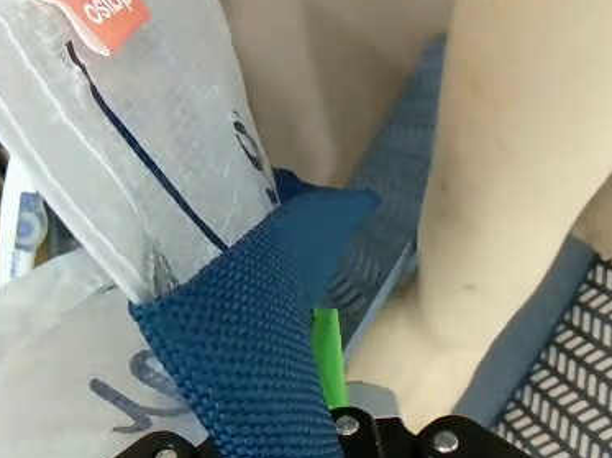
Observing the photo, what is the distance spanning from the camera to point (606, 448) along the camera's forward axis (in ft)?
1.094

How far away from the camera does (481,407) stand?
1.377ft

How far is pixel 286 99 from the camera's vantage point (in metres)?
0.352

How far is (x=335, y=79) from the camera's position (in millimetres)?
354

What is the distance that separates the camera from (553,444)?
0.375 m

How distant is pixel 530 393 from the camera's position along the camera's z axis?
0.416 meters

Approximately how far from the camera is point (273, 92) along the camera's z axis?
35.0cm

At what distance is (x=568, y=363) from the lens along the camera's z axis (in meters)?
0.398

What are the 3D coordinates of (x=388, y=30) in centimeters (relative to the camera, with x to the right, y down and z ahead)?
(5.2, -12.1, 35.4)

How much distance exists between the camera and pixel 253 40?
1.122 feet
